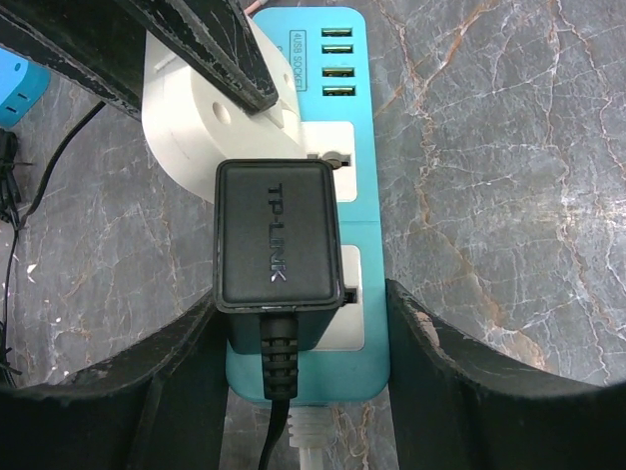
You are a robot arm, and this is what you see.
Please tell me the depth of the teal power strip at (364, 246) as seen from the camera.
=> About 5 inches.
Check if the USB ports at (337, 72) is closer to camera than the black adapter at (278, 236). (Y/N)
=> N.
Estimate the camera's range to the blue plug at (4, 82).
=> About 11 inches.
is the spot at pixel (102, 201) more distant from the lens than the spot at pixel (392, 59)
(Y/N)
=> Y.
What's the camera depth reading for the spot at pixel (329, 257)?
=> About 3 inches.
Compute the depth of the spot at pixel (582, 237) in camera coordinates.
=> About 6 inches.
